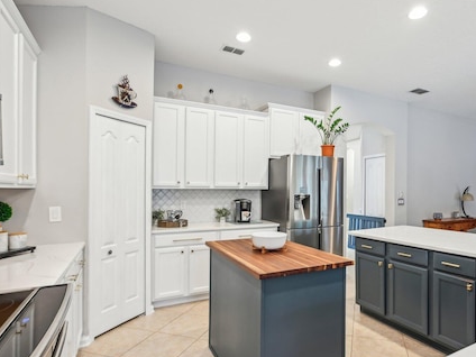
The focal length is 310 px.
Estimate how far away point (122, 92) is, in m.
3.010
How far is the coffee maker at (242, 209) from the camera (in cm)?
415.2
